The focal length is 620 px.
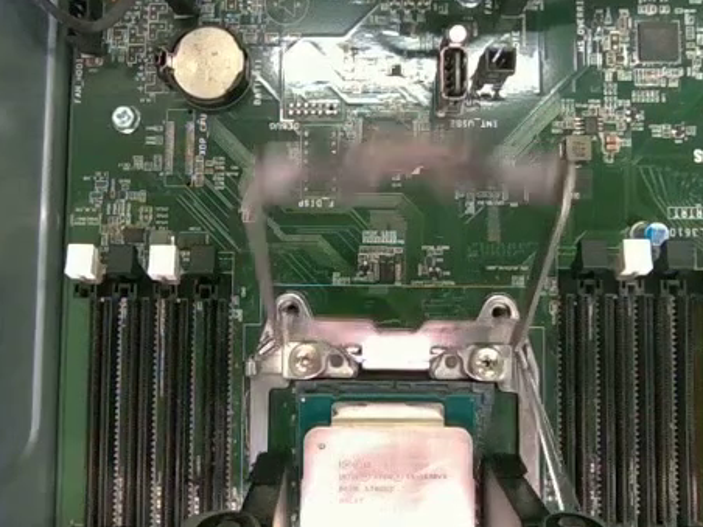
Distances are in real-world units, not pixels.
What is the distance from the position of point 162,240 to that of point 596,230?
11.7cm

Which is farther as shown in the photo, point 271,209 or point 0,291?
point 271,209

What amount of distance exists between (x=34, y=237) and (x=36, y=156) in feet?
0.07

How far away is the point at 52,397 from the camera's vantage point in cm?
16.4

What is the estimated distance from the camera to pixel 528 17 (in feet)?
0.55

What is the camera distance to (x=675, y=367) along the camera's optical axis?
0.522 feet

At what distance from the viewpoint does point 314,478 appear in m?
0.16

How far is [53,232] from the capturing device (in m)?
0.17

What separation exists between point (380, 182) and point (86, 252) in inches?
3.02

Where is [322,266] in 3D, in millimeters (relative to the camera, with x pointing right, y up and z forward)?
(-8, -1, 166)

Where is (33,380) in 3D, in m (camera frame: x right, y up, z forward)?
(-0.082, -0.030, 0.160)

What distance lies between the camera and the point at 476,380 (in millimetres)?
162

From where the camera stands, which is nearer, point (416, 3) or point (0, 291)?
point (0, 291)

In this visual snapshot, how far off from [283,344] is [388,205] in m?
0.05

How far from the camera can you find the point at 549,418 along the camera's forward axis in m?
0.16

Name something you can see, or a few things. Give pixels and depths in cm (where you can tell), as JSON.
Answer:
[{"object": "cpu", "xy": [386, 512], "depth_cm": 15.9}, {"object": "blurred pale band", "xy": [402, 168]}]

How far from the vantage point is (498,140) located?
0.544 ft

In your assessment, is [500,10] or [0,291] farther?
[500,10]
